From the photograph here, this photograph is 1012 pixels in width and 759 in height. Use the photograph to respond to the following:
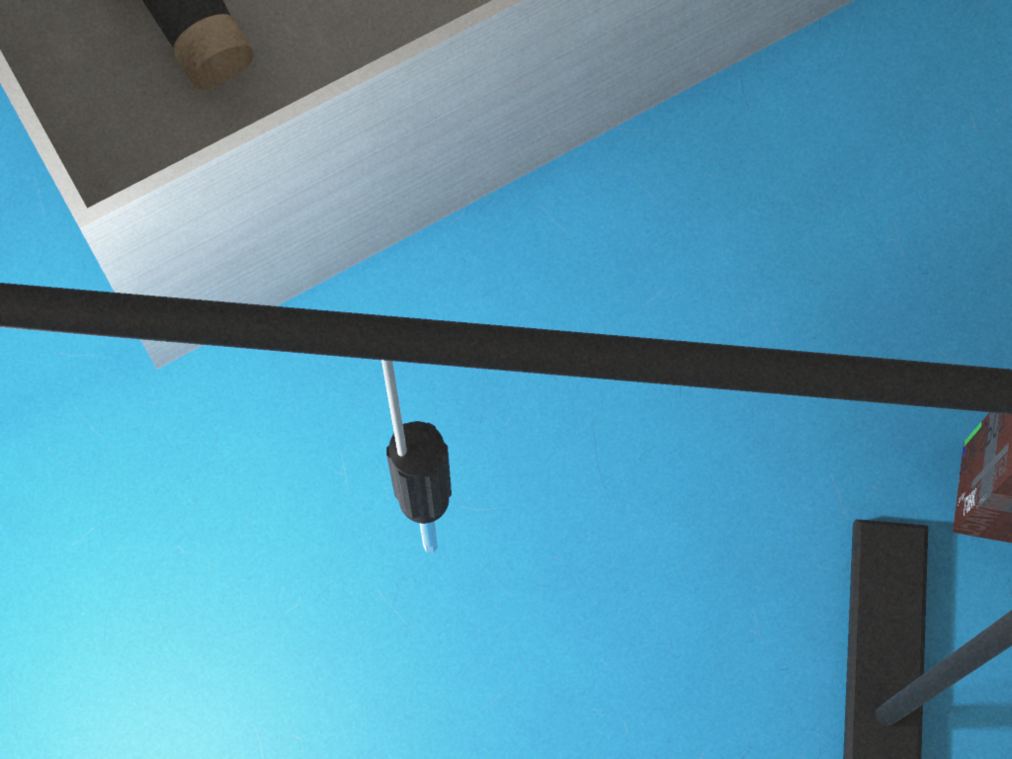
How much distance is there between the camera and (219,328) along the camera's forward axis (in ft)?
1.294

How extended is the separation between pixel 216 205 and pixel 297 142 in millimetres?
39

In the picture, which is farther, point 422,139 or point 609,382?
point 609,382

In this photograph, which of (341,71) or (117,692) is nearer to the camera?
(117,692)

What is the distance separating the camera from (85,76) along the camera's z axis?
0.911 m

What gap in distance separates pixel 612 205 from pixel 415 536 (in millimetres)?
170

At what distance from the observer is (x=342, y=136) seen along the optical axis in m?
0.762

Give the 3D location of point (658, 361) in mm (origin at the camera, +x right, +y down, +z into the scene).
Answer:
(29, -4, 392)

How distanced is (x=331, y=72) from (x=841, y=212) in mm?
234

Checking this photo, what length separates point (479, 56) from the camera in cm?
76.3

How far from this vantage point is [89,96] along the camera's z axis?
0.908 m

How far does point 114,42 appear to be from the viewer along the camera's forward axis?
3.005 feet

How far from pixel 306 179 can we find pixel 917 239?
280 millimetres

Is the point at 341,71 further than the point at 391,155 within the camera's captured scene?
Yes

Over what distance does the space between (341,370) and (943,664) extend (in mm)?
299

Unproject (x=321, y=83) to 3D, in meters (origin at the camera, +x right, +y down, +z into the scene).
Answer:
(-0.082, -0.131, 0.911)

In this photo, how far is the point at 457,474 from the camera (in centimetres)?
86.3

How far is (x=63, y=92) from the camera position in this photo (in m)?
0.909

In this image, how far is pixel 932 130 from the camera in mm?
909

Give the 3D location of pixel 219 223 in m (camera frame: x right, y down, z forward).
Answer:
(-0.108, -0.059, 0.773)
